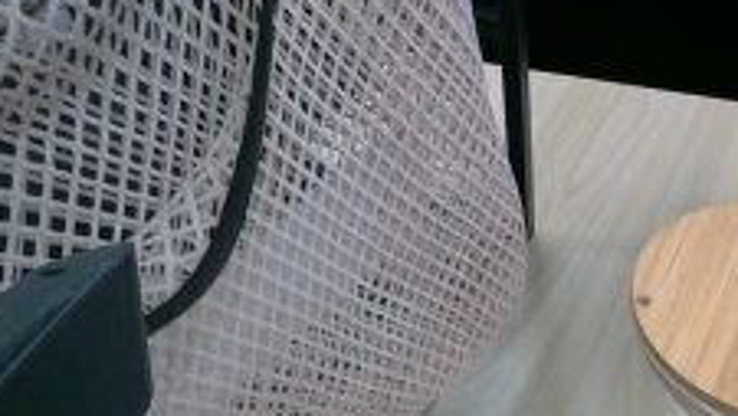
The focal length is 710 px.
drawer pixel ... not visible
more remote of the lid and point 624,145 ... point 624,145
